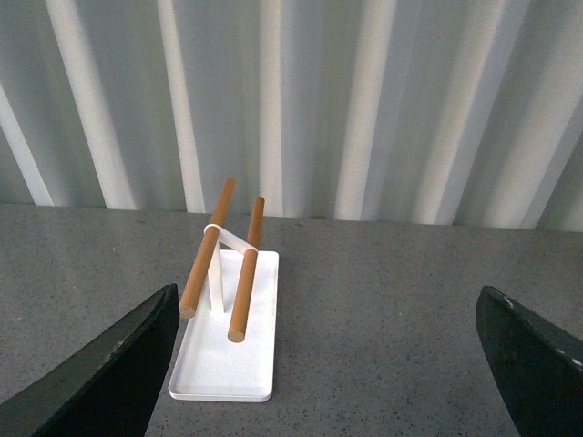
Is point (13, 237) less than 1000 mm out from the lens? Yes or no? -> yes
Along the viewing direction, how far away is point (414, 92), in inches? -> 23.1 in.
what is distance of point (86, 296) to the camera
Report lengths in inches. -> It's roughly 19.4 in from the lens.
